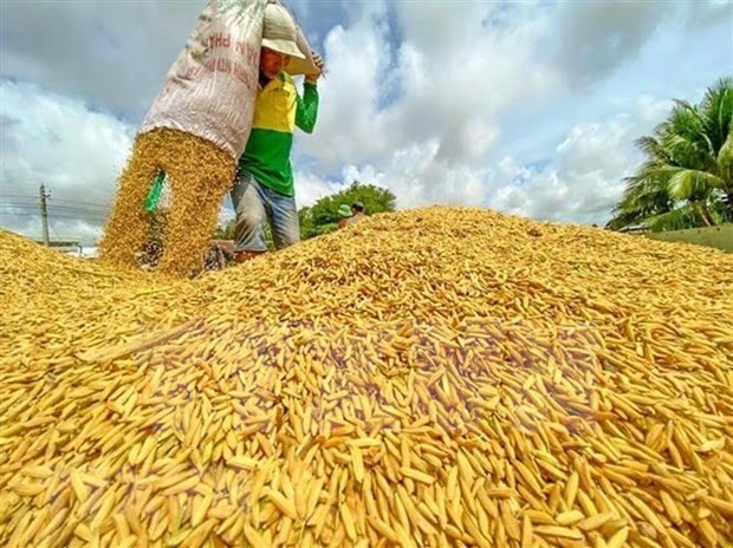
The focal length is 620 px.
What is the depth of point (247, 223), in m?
3.297
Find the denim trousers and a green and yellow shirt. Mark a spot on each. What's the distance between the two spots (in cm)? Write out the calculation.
Denim trousers: at (260, 213), depth ≈ 337.2 cm
Green and yellow shirt: at (278, 131), depth ≈ 347.9 cm
Difference across the image ≈ 47.9 cm
Depth difference = 347.9 − 337.2 = 10.7 cm
Straight-line distance = √(difference across the image² + depth difference²) = √(47.9² + 10.7²) = 49.1 cm
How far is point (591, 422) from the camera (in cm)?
165.5
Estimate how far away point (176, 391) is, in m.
1.739
